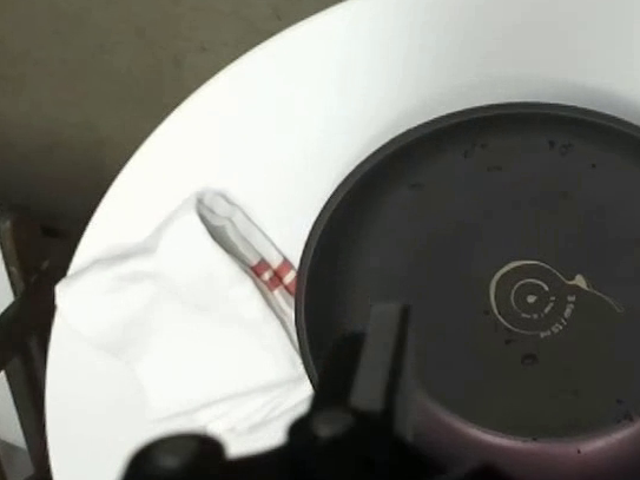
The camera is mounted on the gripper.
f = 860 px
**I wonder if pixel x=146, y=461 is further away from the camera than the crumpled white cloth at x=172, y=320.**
No.

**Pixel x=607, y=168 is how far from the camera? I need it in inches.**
21.4 in.

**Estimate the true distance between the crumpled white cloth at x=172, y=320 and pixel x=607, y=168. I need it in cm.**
33.1 cm.

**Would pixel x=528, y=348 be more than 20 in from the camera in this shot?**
Yes.

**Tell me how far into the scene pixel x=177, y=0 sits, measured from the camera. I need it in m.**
1.409 m.

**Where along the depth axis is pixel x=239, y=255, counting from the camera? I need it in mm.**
642 mm.

